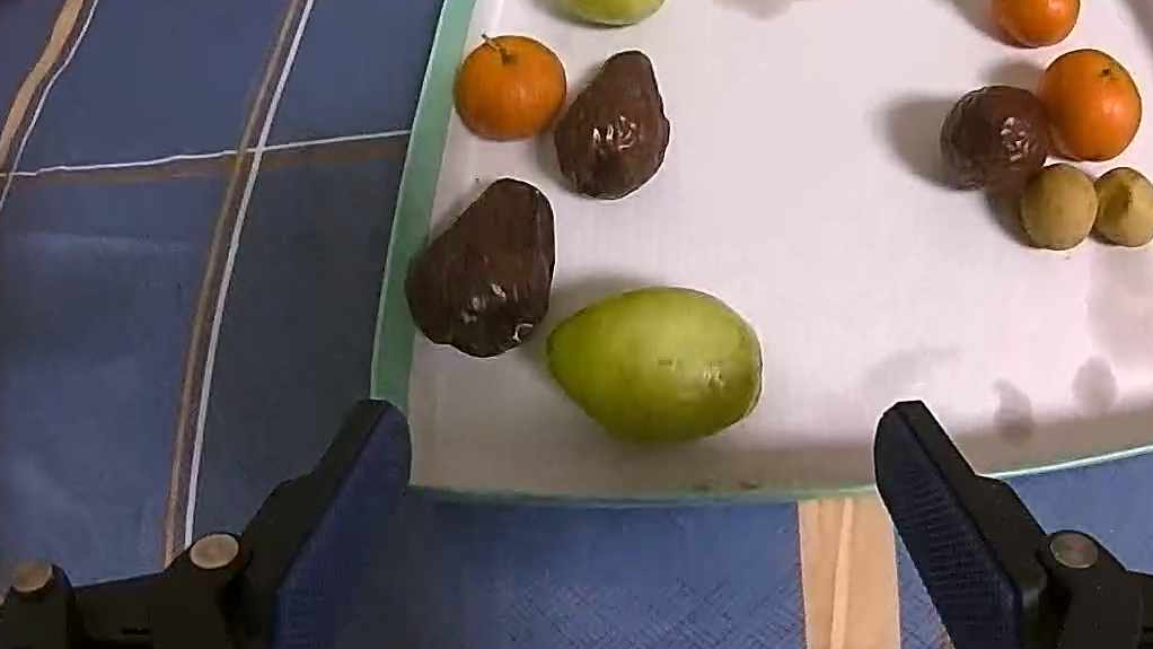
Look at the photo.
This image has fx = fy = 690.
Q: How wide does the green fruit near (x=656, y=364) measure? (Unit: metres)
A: 0.037 metres
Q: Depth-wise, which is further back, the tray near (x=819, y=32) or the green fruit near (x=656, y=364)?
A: the tray
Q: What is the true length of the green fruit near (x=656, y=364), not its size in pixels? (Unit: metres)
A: 0.052 metres
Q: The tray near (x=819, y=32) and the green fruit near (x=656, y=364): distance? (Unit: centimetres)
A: 14.7 centimetres
